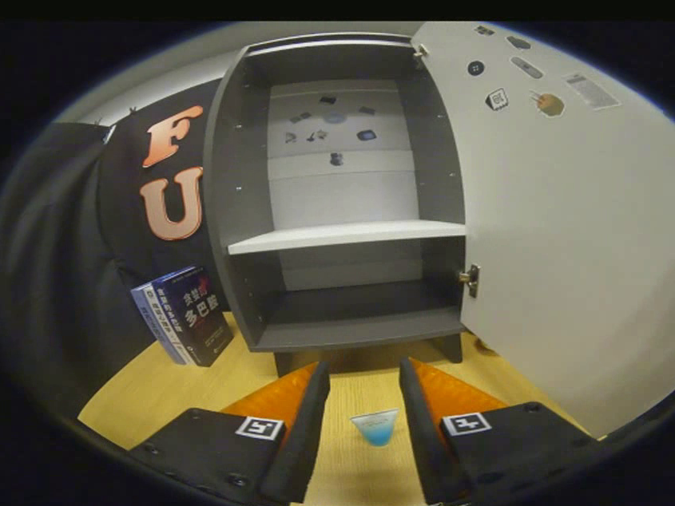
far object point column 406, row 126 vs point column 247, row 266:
point column 406, row 126
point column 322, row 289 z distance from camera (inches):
28.8
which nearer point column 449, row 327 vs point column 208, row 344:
point column 449, row 327
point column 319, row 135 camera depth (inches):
24.8
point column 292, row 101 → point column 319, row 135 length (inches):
6.0
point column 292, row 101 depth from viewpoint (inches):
23.9
